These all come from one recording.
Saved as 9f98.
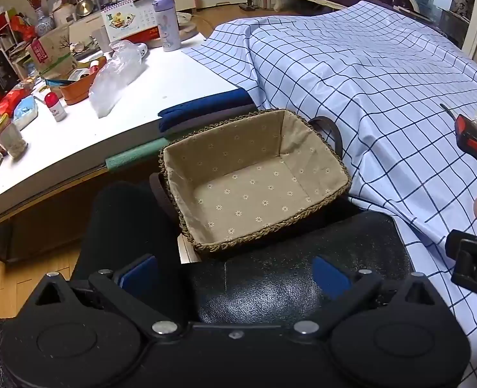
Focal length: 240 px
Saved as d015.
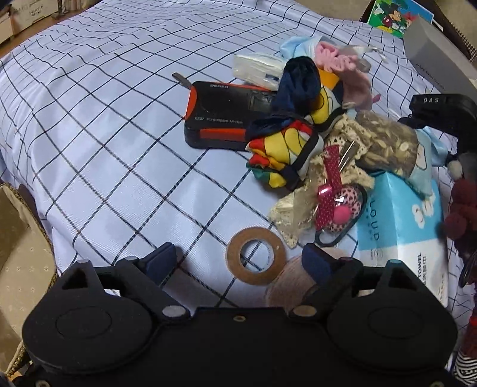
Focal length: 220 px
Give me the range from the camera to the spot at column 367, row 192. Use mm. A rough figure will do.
164 mm.
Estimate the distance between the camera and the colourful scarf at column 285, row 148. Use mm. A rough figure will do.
137 mm.
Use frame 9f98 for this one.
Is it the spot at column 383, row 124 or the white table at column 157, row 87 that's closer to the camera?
The spot at column 383, row 124.
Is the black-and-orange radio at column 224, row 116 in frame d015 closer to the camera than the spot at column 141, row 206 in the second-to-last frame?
Yes.
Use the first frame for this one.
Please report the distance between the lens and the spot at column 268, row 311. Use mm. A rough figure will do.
194 mm.
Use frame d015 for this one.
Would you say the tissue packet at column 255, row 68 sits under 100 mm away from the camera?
No.
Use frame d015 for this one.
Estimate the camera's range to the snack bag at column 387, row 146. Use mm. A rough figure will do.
156 mm.
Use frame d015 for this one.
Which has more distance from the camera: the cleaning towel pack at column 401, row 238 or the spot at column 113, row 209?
The spot at column 113, row 209.
